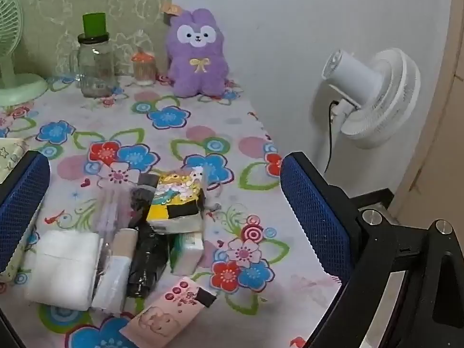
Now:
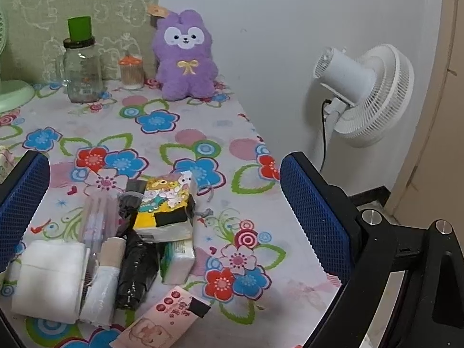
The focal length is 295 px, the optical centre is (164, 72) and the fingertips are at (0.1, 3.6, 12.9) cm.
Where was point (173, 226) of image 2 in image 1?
[184, 218]
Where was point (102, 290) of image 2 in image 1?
[114, 278]
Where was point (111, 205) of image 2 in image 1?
[124, 197]
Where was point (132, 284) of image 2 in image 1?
[143, 273]
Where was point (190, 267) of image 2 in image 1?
[198, 258]
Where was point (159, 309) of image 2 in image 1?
[167, 298]
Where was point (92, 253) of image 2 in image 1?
[105, 243]
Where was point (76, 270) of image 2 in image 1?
[89, 259]
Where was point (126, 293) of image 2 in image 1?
[137, 282]
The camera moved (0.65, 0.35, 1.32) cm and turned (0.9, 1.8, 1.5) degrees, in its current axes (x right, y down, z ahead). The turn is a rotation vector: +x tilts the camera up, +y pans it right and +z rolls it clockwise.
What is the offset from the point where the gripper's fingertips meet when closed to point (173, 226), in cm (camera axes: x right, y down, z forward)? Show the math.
In image 1: (184, 218)
Lens distortion: too large to triangulate
Depth by eye ≈ 22.8 cm
Right of the camera ≈ 0.8 cm
Down from the camera ≈ 13.2 cm
From the fingertips = (right, down, depth) - fingertips = (0.8, 13.2, 22.8) - (0.1, 3.6, 12.9) = (0.7, 9.6, 9.9) cm
Is that point where the fingertips would close? no
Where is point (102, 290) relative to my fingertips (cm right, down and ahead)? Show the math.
In image 1: (114, 278)
Lens distortion: too large to triangulate
Depth by eye ≈ 20.8 cm
Right of the camera ≈ -5.6 cm
Down from the camera ≈ 19.6 cm
From the fingertips = (right, down, depth) - fingertips = (-5.6, 19.6, 20.8) - (0.1, 3.6, 12.9) = (-5.7, 16.0, 7.9) cm
Is that point where the fingertips would close? no
